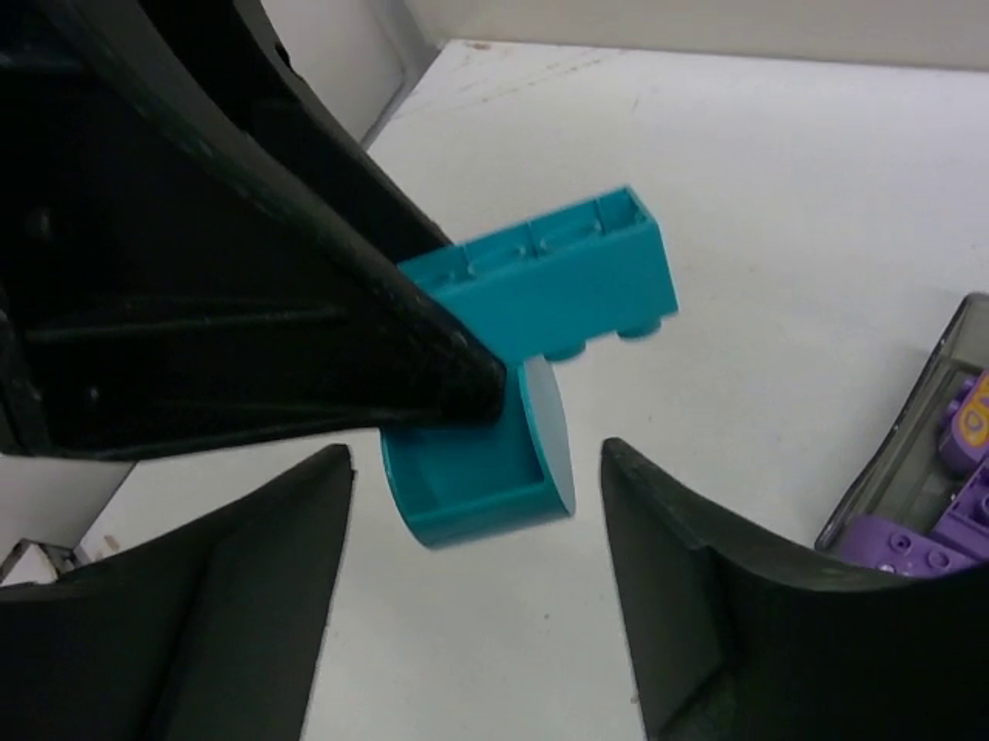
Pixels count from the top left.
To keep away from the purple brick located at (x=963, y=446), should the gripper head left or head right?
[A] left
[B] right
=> A
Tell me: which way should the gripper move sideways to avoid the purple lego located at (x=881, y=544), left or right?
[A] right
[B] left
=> B
